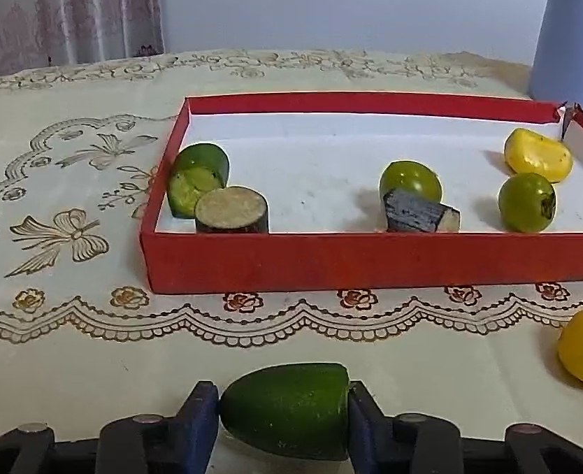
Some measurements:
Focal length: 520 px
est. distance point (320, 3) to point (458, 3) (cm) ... 33
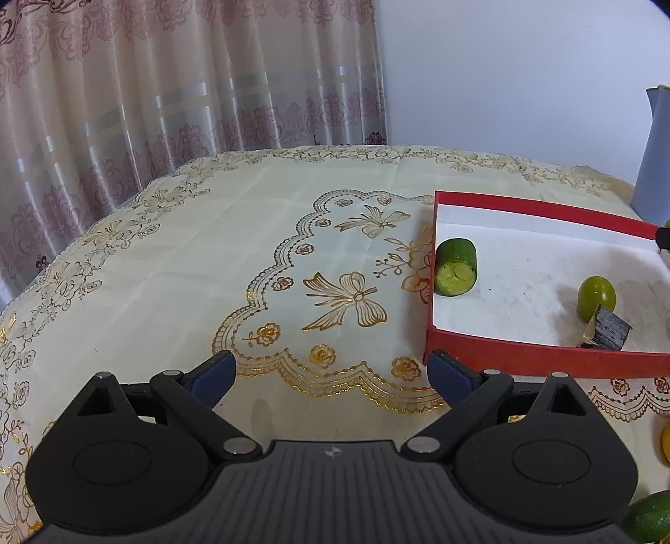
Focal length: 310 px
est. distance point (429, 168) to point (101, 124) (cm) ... 71
